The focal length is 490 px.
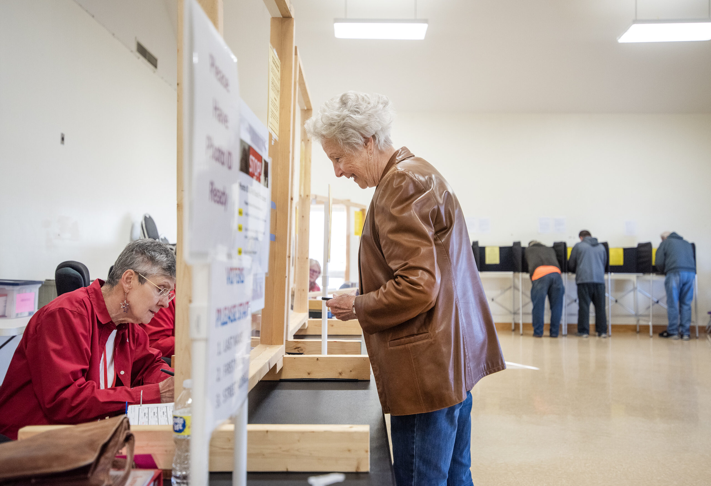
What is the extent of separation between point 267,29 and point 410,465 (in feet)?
20.3

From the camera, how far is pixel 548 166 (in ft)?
26.9

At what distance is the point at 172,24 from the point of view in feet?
21.1

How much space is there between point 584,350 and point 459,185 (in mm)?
3302

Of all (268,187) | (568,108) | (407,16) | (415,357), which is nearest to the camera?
(268,187)

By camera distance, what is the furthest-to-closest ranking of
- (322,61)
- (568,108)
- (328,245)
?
(568,108) > (322,61) > (328,245)

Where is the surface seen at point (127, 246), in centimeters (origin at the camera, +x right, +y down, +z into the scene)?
(-75, 1, 159)

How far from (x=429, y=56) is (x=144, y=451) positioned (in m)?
6.51

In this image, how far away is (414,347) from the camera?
1.20 metres

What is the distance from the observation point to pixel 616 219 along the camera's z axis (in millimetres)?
8125

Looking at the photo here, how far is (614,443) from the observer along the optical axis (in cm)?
283

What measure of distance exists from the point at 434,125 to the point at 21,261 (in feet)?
21.0

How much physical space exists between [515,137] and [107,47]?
6.22 m

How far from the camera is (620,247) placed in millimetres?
8031

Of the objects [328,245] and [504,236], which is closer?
[328,245]

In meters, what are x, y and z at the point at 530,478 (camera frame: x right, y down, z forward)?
(0.86, 1.15, 2.38)

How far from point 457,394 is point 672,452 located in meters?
2.27

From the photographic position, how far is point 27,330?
1316 mm

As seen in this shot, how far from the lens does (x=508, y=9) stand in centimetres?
555

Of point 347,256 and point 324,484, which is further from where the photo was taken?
point 347,256

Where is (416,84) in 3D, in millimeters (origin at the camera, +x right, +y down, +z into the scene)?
(924, -2405, 7391)

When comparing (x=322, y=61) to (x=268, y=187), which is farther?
(x=322, y=61)

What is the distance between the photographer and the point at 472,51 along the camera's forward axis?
6500 millimetres
